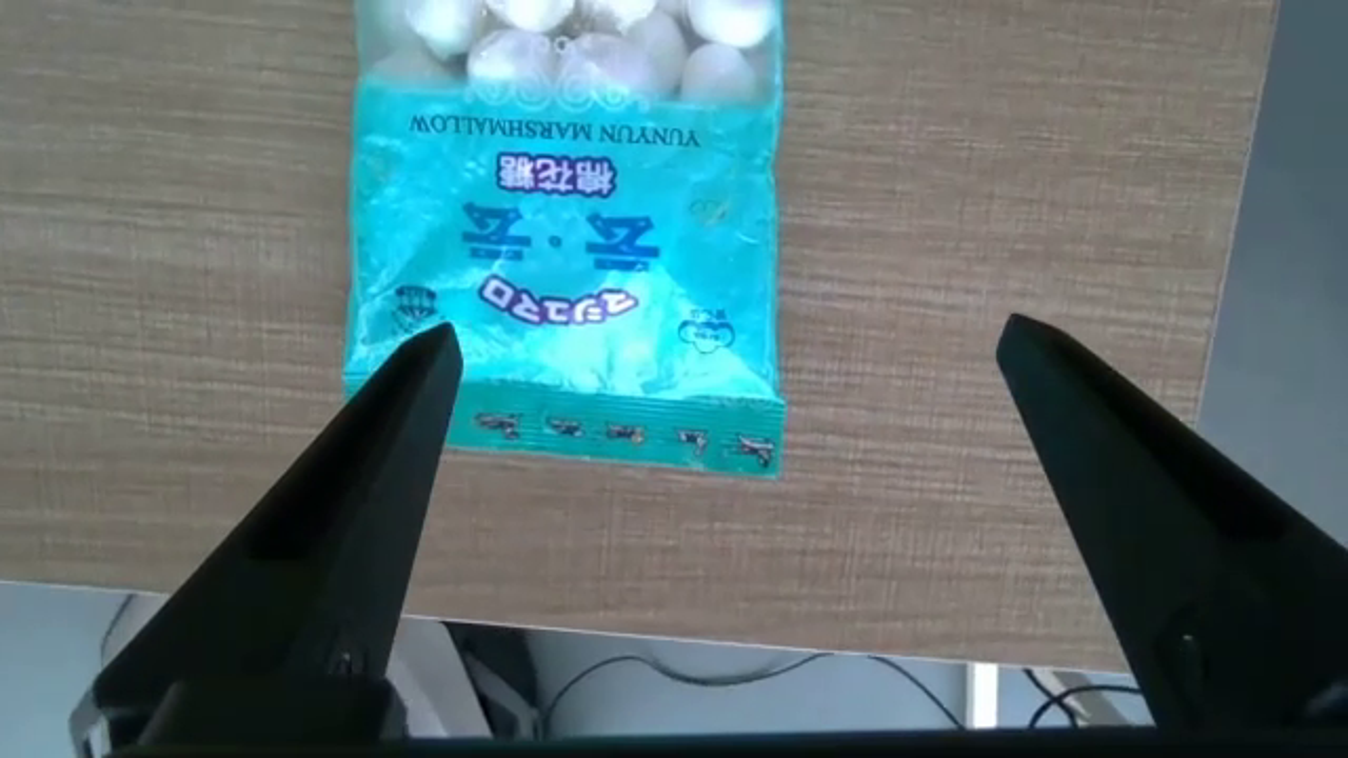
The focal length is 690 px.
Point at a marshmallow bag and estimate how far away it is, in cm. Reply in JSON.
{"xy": [563, 190], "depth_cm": 19.3}
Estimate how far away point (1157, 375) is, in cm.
22.8
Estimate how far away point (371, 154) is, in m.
0.19
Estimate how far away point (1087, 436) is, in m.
0.09
